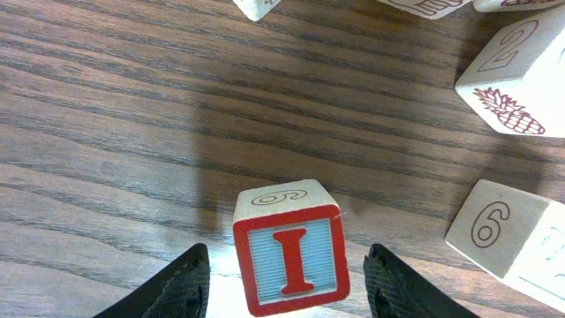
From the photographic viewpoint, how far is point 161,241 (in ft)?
0.35

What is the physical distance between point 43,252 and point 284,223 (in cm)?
9.2

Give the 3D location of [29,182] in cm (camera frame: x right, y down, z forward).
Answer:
(-8.8, 0.8, 9.8)

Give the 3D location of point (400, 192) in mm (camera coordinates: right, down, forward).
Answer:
(45, 13, 111)

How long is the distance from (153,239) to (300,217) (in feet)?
0.20

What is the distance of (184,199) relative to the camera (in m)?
0.10

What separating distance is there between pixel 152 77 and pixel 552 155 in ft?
0.51

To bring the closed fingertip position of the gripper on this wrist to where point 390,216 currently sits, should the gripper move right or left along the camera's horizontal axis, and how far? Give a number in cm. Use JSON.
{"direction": "right", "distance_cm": 4.2}

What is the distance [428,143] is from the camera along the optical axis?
10.9cm

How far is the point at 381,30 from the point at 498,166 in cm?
7.2

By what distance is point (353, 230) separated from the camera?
0.11 m

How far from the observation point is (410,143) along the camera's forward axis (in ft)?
0.36

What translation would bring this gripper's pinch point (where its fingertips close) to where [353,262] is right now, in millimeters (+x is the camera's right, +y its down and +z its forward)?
(28, 8, 19)

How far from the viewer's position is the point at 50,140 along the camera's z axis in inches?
3.79

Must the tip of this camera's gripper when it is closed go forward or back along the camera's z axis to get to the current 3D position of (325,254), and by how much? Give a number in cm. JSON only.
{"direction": "back", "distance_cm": 1.7}

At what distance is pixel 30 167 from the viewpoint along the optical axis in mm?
97

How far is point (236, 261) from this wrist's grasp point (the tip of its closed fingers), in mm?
23

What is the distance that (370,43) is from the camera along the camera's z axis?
101mm

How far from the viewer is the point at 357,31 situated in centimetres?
10.0

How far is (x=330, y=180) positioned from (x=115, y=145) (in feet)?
0.25

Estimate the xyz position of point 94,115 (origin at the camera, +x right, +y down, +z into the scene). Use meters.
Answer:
(-0.064, -0.015, 0.096)
